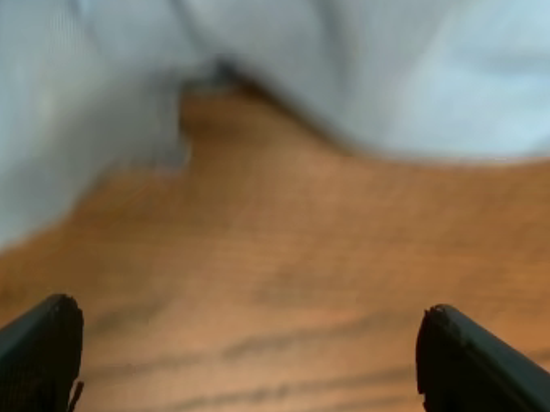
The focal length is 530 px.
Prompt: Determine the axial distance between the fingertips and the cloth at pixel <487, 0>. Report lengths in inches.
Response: 2.9 in forward.

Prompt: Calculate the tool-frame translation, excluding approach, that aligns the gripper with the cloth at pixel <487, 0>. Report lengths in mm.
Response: Go 64 mm right and 43 mm up.

